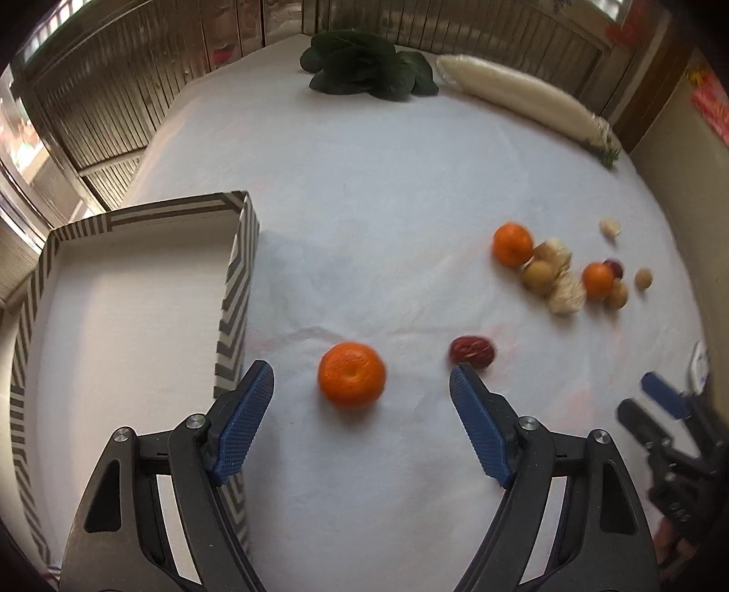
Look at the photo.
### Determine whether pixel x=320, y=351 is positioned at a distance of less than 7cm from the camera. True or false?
false

